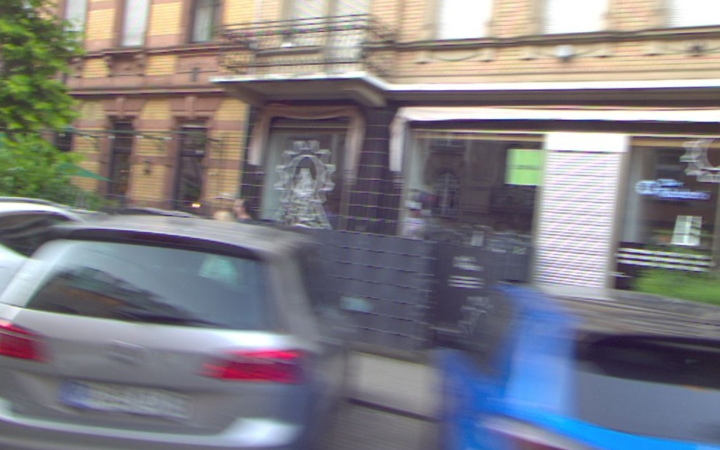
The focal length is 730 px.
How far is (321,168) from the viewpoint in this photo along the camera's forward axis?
48.7 feet

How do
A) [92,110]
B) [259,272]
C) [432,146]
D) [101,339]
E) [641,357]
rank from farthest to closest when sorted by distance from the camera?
1. [92,110]
2. [432,146]
3. [259,272]
4. [101,339]
5. [641,357]

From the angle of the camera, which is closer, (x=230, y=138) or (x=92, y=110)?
(x=230, y=138)

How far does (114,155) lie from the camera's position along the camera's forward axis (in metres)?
19.0

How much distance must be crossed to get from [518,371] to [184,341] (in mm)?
1576

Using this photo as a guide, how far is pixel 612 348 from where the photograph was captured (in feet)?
8.69

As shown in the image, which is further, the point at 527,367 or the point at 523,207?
the point at 523,207

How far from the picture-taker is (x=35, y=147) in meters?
13.6

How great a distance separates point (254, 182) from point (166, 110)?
3468 millimetres

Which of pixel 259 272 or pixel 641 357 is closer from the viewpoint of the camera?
pixel 641 357

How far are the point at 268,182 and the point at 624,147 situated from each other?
744 centimetres

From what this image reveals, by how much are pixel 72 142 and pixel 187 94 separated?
4.19m

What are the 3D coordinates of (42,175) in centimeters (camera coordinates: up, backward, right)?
(83, -1356, -563)

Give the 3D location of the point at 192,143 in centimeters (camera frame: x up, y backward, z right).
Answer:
(199, -1938, -427)

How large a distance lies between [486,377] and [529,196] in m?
15.0

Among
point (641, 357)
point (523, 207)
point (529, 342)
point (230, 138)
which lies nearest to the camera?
point (641, 357)

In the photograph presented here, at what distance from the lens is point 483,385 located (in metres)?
3.29

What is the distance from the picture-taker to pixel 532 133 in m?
12.5

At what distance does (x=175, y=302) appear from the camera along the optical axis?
354 centimetres

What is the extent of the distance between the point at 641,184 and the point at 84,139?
13810 mm

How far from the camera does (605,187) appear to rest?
38.5 ft

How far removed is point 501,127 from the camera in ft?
42.1

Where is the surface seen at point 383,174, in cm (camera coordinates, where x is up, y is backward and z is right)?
(91, -1405, 47)
